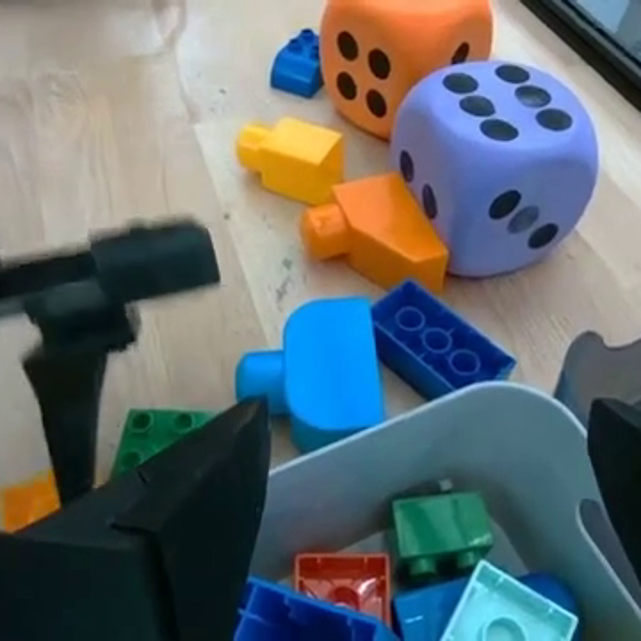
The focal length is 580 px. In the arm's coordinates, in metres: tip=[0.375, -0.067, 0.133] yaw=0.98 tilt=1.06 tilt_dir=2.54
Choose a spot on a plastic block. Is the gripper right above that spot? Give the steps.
Plastic block: at (369, 228)
Going straight down, the gripper lands at: (400, 592)
Offset right in the image ≈ -0.014 m
Offset up in the image ≈ 0.158 m
Image right, in the arm's axes = (cos(yaw), sin(yaw)) = (cos(0.98), sin(0.98)) = (0.557, 0.830)
Image up, in the arm's axes = (-sin(yaw), cos(yaw)) = (-0.830, 0.557)
Move = offset right × image right + offset up × image up = -0.014 × (0.557, 0.830) + 0.158 × (-0.830, 0.557) = (-0.139, 0.076) m
Target = tip + move = (0.375, -0.067) + (-0.139, 0.076) = (0.236, 0.009) m
Distance to move = √((-0.139)² + 0.076²) = 0.158 m
Lined up (within 0.02 m)? 0.158 ≥ 0.02, so no
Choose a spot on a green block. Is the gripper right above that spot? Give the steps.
Green block: at (444, 540)
Going straight down, the gripper lands at: (400, 592)
Offset right in the image ≈ 0.013 m
Offset up in the image ≈ 0.011 m
Image right, in the arm's axes = (cos(yaw), sin(yaw)) = (cos(0.98), sin(0.98)) = (0.557, 0.830)
Image up, in the arm's axes = (-sin(yaw), cos(yaw)) = (-0.830, 0.557)
Move = offset right × image right + offset up × image up = 0.013 × (0.557, 0.830) + 0.011 × (-0.830, 0.557) = (-0.002, 0.017) m
Target = tip + move = (0.375, -0.067) + (-0.002, 0.017) = (0.373, -0.050) m
Distance to move = √((-0.002)² + 0.017²) = 0.017 m
Lined up (within 0.02 m)? 0.017 < 0.02, so yes
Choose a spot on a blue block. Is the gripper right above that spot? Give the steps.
Blue block: at (433, 348)
Going straight down, the gripper lands at: (400, 592)
Offset right in the image ≈ 0.016 m
Offset up in the image ≈ 0.101 m
Image right, in the arm's axes = (cos(yaw), sin(yaw)) = (cos(0.98), sin(0.98)) = (0.557, 0.830)
Image up, in the arm's axes = (-sin(yaw), cos(yaw)) = (-0.830, 0.557)
Move = offset right × image right + offset up × image up = 0.016 × (0.557, 0.830) + 0.101 × (-0.830, 0.557) = (-0.075, 0.070) m
Target = tip + move = (0.375, -0.067) + (-0.075, 0.070) = (0.300, 0.003) m
Distance to move = √((-0.075)² + 0.070²) = 0.103 m
Lined up (within 0.02 m)? 0.103 ≥ 0.02, so no
